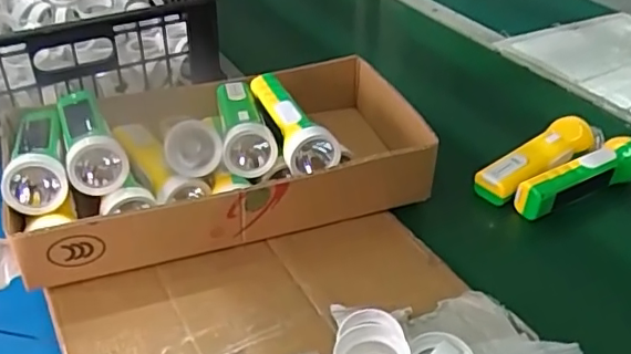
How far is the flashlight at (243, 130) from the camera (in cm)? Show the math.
Edges: (242, 81), (252, 178)
Real size ≈ 10.5 cm
Apparent size = sqrt((252 - 242)^2 + (178 - 81)^2) = 98 px
Focal length ≈ 610 px
Depth = focal length * real size / apparent size = 610 * 10.5 / 98 = 65.4 cm
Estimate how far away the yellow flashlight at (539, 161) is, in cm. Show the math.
Edges: (477, 194), (589, 124)
Real size ≈ 15.3 cm
Apparent size = sqrt((589 - 477)^2 + (194 - 124)^2) = 132 px
Depth = focal length * real size / apparent size = 610 * 15.3 / 132 = 70.7 cm
